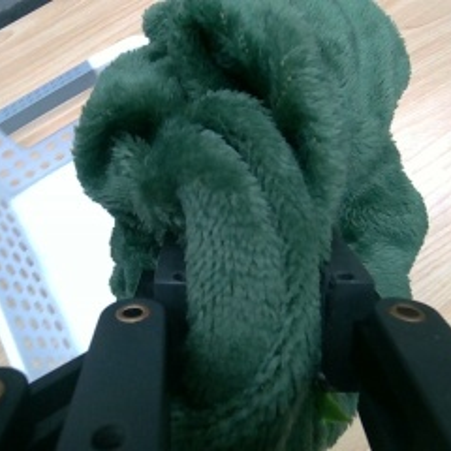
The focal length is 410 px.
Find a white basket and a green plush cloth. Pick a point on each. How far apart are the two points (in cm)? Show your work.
White basket: at (34, 230), depth ≈ 33.1 cm
Green plush cloth: at (245, 124), depth ≈ 7.4 cm
Gap across the image ≈ 14.7 cm
Depth gap = 33.1 - 7.4 = 25.7 cm
Total distance = √(gap across the image² + depth gap²) = √(14.7² + 25.7²) = 29.6 cm
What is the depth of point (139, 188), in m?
0.09
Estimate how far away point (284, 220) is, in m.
0.07
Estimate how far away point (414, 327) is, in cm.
6.6
